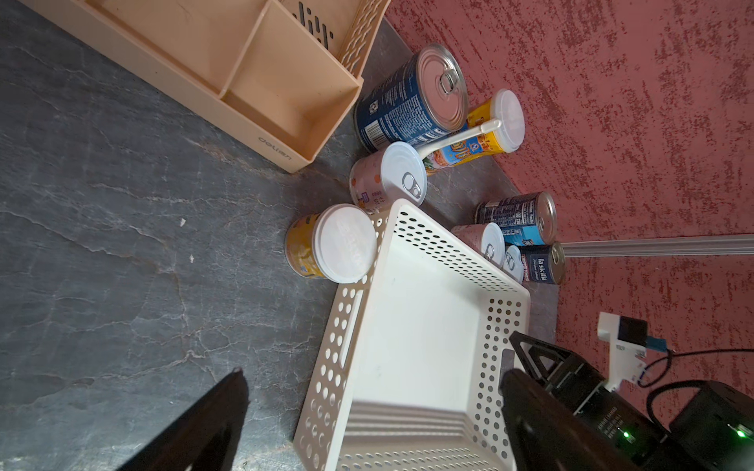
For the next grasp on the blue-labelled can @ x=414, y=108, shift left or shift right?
Right
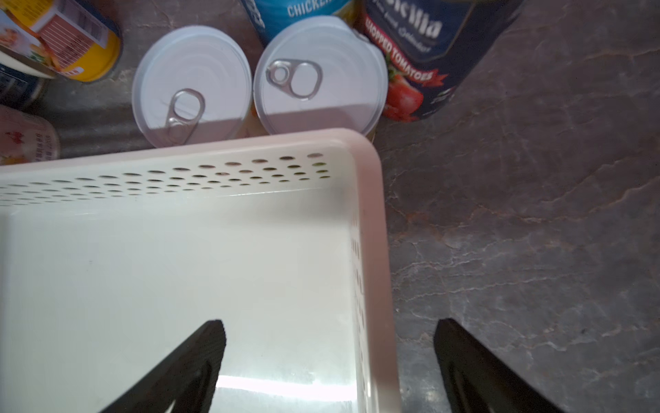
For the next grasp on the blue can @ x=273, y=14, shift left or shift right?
Left
